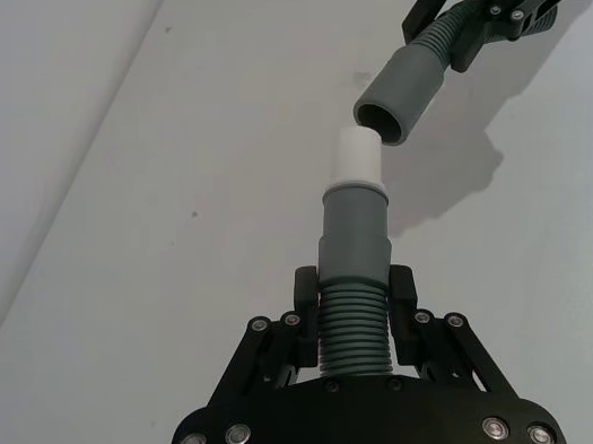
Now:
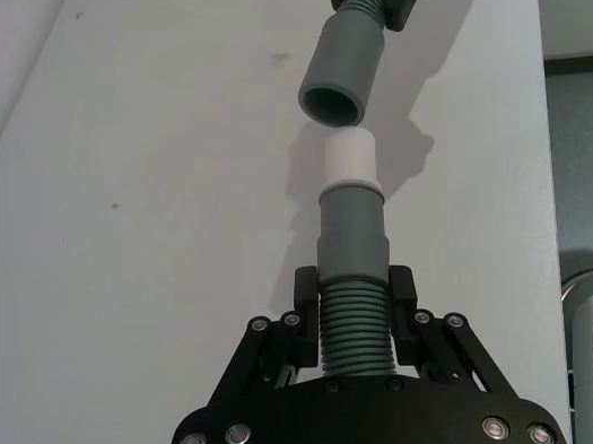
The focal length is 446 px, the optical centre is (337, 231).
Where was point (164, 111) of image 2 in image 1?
[242, 120]
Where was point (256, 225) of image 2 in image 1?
hidden
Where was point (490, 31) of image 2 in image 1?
[576, 50]
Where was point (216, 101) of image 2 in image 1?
[292, 112]
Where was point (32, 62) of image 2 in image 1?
[125, 71]
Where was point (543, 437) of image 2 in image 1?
on the gripper
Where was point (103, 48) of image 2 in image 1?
[189, 58]
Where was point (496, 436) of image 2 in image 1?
on the gripper
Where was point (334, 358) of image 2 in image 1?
on the gripper
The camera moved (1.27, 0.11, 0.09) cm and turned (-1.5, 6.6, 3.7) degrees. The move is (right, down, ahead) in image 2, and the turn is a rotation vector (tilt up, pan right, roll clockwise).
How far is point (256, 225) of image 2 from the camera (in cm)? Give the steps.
In image 1: hidden, so can't triangulate
Depth by eye ≈ 30.2 cm
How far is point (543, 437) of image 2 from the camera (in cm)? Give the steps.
In image 1: it moves with the camera, so can't triangulate
Depth by eye ≈ 10.0 cm
